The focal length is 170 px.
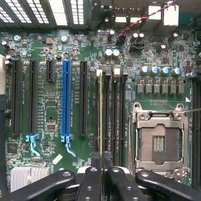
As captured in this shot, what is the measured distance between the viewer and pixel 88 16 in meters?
0.180

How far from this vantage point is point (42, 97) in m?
0.202

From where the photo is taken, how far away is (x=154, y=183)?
95 mm

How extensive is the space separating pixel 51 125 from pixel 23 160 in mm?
56

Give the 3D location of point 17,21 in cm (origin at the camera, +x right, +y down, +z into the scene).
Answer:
(-9.6, -9.2, 18.7)

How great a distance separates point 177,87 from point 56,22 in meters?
0.168

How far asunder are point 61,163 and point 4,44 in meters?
0.160

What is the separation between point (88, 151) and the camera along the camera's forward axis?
0.204 meters

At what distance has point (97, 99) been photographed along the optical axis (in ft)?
0.676

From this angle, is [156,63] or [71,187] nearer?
[71,187]

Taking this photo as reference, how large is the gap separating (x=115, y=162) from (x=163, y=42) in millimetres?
165

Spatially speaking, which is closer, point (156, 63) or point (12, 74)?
point (12, 74)

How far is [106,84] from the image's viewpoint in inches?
8.07

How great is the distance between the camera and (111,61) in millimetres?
211

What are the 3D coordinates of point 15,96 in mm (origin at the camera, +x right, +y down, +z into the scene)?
(-103, -5, 194)

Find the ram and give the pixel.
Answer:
(101, 112)

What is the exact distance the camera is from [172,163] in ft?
0.684

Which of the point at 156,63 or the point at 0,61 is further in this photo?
the point at 156,63
